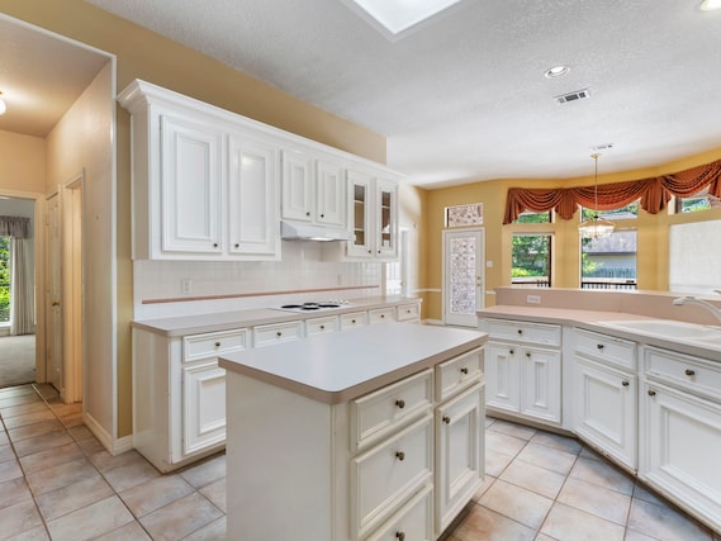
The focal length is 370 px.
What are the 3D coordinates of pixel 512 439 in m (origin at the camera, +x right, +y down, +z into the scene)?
(1.12, 1.24, 2.75)

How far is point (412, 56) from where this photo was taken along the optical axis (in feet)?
9.36

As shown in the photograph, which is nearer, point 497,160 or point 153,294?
point 153,294

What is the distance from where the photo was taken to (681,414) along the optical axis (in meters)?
1.88

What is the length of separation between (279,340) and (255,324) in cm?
26

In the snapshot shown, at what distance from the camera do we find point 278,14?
2382 millimetres

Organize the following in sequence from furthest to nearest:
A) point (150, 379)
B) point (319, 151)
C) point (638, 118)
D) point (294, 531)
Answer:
point (638, 118)
point (319, 151)
point (150, 379)
point (294, 531)

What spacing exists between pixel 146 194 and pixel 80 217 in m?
1.53

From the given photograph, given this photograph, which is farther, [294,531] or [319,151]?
[319,151]

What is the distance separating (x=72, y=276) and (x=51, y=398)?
1192 mm

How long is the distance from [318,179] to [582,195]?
546cm

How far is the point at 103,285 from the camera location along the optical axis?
2585mm

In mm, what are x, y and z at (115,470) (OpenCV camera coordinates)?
(-1508, 1233, 2269)

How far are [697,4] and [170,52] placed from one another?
3489 millimetres

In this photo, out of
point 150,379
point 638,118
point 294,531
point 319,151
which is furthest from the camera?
point 638,118

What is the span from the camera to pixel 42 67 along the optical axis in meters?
2.62

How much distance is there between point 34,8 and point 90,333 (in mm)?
2174

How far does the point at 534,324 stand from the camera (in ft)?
9.15

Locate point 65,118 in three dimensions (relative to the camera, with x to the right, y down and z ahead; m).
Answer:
(-2.70, -1.39, 3.36)

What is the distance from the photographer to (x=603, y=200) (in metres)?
6.47

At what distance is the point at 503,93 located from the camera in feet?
11.5

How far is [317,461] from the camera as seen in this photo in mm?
1145

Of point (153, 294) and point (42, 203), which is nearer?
point (153, 294)
